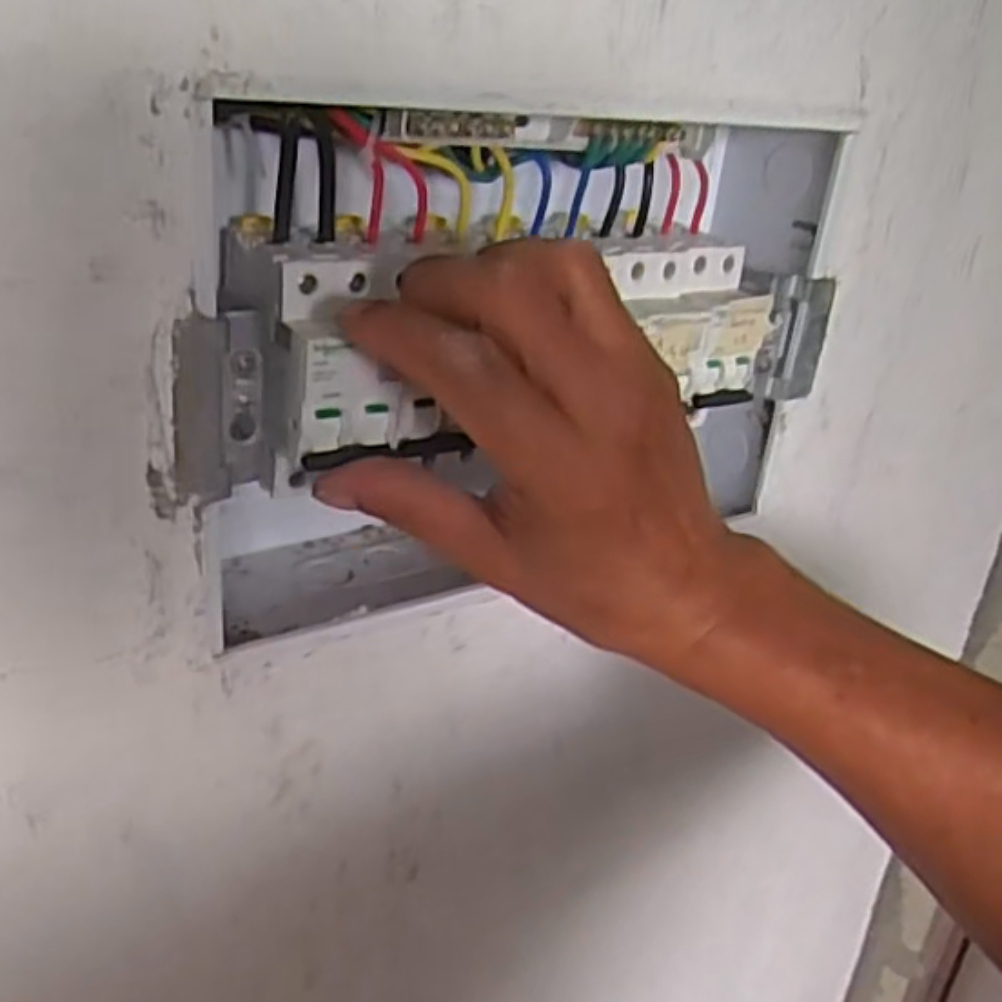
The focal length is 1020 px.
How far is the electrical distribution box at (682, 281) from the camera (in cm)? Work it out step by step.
Endpoints: (172, 374), (816, 374)
Real span ≈ 26.2 cm
Span in pixels = 816 − 172 = 644 px
Depth = focal length × real span ÷ span in pixels = 1020 × 26.2 ÷ 644 = 41.5 cm
